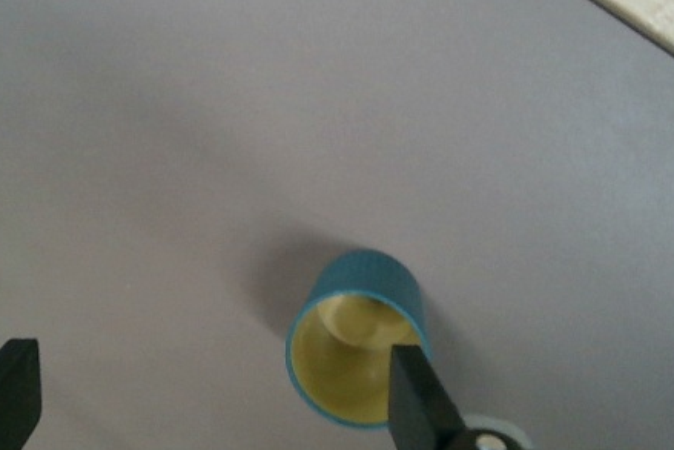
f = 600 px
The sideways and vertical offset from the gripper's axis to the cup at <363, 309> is 8.8 cm right and 7.5 cm down.
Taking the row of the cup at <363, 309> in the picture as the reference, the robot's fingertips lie below it.
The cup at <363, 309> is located 28.3 cm from the end effector's fingertips.
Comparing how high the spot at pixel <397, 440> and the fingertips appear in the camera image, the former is lower.
